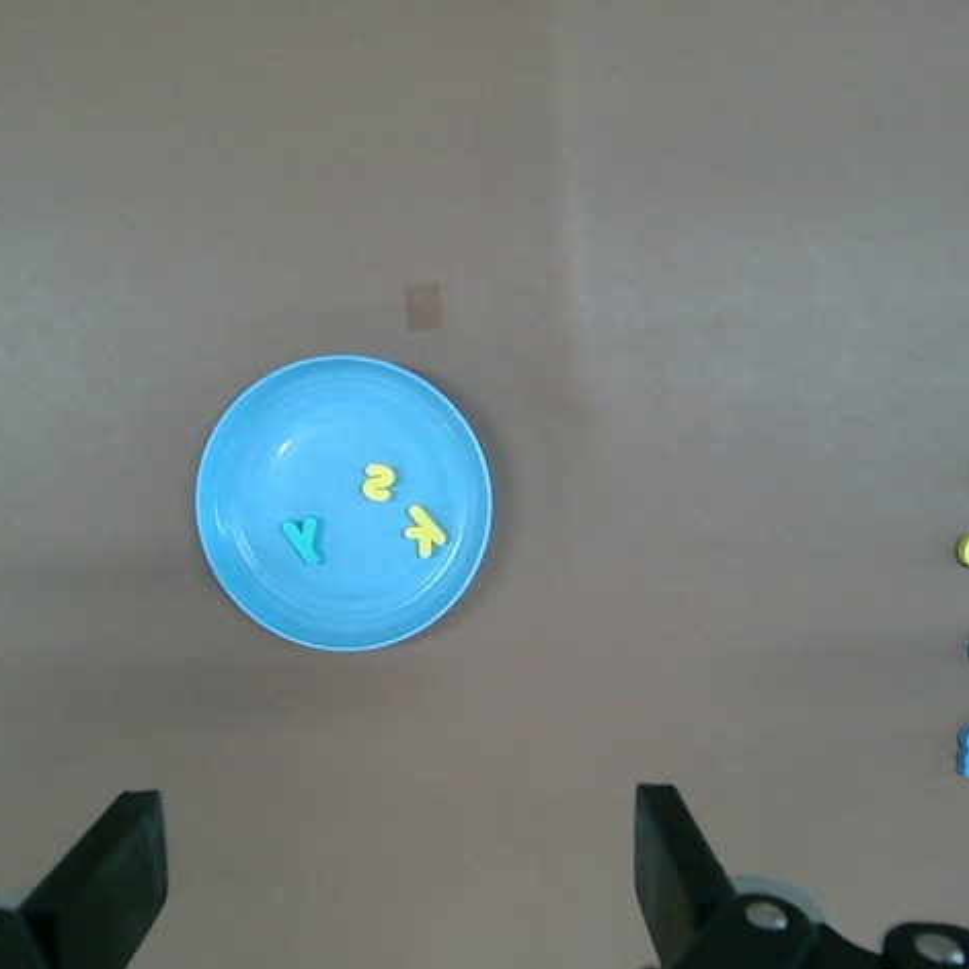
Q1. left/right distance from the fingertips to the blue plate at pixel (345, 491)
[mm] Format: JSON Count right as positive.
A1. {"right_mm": -65}

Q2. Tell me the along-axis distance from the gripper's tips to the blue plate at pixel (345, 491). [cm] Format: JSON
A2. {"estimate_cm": 38.8}

